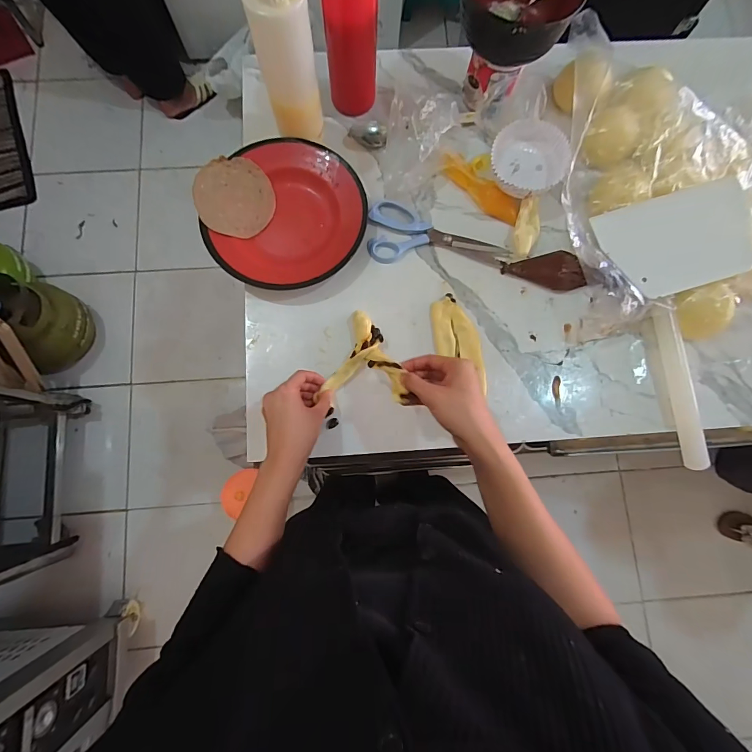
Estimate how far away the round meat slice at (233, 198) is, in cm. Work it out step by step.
Edges: (192, 197), (275, 197)
Real size parallel to the image plane ≈ 11.2 cm
Size in the image = 275 - 192 = 83 px
Focal length ≈ 390 px
Depth = focal length × real size / size in the image = 390 × 11.2 / 83 = 52.6 cm
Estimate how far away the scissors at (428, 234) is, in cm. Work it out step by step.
Edges: (368, 250), (508, 250)
Real size parallel to the image plane ≈ 19.0 cm
Size in the image = 508 - 368 = 140 px
Depth = focal length × real size / size in the image = 390 × 19.0 / 140 = 52.9 cm
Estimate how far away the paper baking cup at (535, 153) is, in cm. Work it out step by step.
Edges: (521, 119), (521, 198)
Real size parallel to the image plane ≈ 10.6 cm
Size in the image = 198 - 119 = 79 px
Depth = focal length × real size / size in the image = 390 × 10.6 / 79 = 52.3 cm
